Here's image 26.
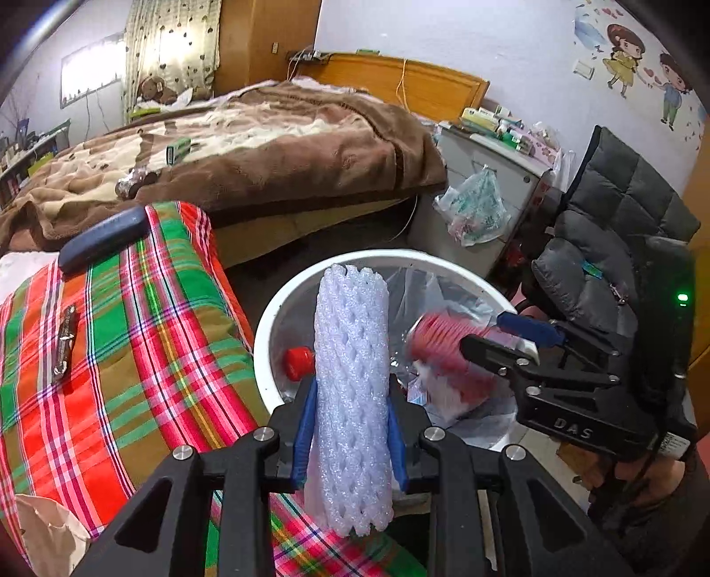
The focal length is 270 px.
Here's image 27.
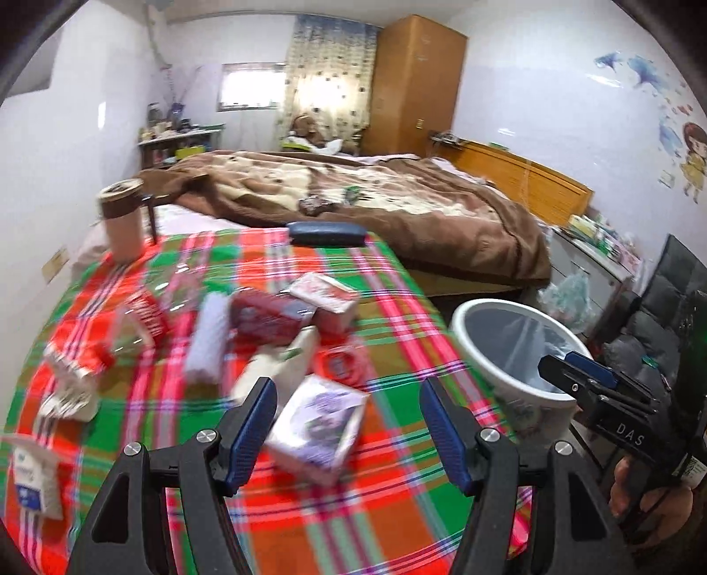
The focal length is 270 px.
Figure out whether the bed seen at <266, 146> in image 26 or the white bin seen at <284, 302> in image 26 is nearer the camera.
The white bin.
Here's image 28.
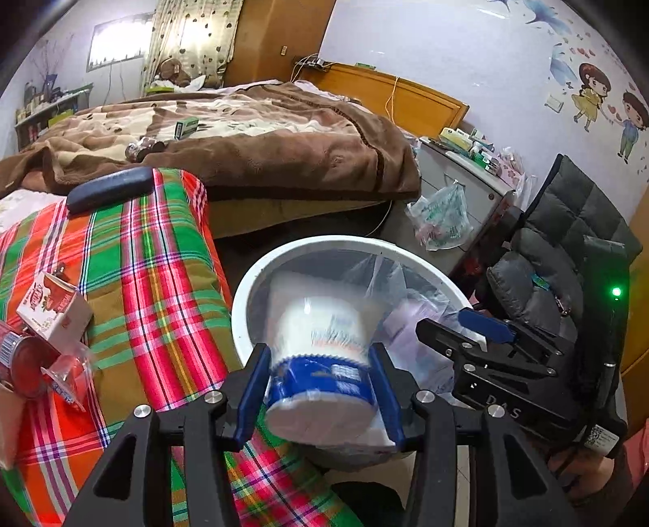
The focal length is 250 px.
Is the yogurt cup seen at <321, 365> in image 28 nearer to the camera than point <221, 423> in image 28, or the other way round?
Point <221, 423> in image 28.
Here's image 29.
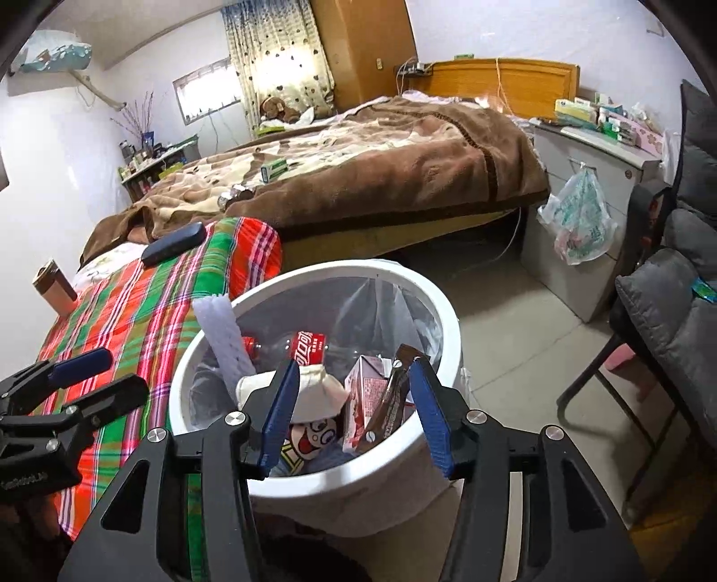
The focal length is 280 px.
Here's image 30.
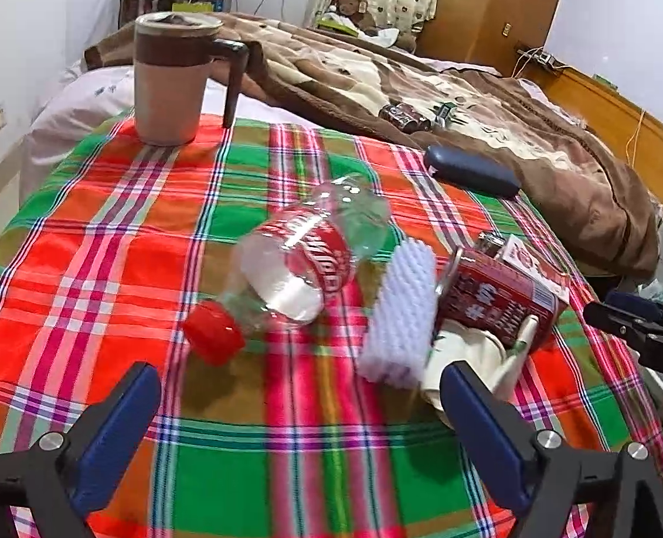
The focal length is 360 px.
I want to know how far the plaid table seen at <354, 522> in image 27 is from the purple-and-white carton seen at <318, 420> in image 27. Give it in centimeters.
8.1 cm.
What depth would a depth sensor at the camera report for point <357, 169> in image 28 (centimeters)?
75.2 cm.
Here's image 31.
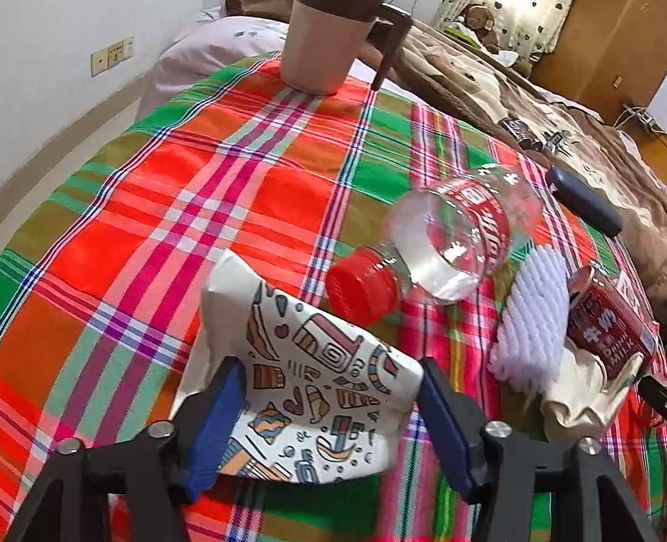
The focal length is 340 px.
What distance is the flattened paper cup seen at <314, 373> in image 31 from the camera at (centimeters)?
10.7 cm.
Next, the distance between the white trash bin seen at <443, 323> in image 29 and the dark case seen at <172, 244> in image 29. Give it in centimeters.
45.2 cm.
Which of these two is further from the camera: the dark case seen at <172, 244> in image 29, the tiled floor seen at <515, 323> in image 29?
The tiled floor.
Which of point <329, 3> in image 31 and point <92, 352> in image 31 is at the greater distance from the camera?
Point <329, 3> in image 31.
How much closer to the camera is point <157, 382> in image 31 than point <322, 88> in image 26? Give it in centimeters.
108.7 cm.
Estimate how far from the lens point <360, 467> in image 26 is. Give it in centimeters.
7.8 cm.
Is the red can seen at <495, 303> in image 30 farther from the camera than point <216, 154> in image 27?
Nope.
